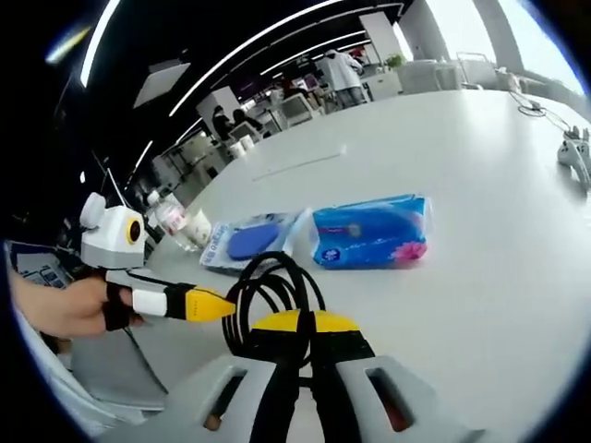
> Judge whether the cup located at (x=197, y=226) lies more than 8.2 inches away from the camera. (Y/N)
Y
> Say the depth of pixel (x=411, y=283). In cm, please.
16.2
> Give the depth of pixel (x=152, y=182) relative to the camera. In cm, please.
395.8
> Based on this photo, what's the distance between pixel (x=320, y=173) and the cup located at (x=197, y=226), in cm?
28.2
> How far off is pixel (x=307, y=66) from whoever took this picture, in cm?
249.2
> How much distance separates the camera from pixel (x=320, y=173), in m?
0.411
